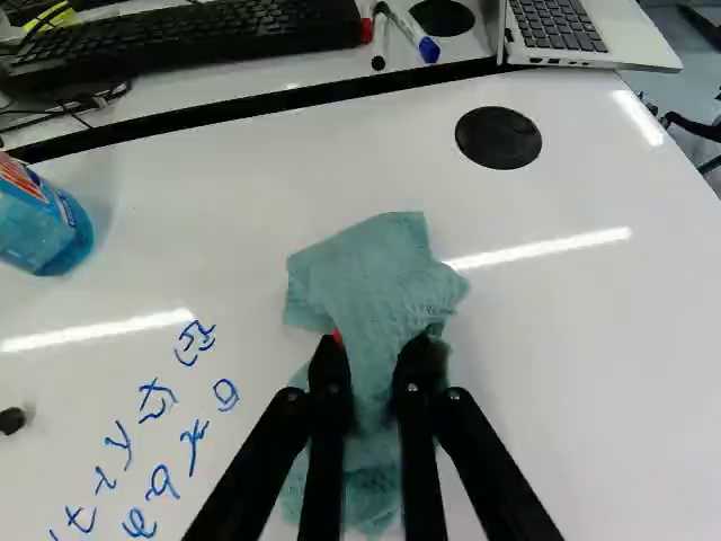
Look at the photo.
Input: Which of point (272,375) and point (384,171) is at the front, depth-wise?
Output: point (272,375)
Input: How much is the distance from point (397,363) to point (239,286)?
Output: about 16.0 centimeters
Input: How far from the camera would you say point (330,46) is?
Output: about 33.1 centimeters
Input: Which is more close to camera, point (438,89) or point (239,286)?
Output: point (239,286)
